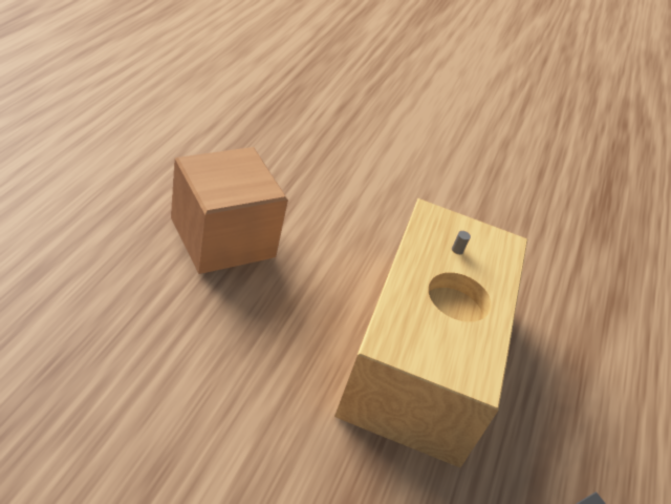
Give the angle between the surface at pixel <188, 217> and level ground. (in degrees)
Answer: 90
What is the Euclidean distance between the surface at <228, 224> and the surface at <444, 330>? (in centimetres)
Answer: 8.8
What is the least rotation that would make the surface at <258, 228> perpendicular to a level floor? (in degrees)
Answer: 0
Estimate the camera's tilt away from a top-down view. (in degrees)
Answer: 47
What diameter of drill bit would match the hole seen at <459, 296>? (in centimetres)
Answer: 2.3
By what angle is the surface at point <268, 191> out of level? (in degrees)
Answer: 0
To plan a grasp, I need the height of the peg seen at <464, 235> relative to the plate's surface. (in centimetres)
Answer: 0.8
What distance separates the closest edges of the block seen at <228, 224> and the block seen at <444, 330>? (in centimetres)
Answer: 4.5
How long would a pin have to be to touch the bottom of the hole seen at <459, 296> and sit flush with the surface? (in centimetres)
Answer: 0.8
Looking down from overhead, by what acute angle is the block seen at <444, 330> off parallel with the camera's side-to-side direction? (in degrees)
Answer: 72
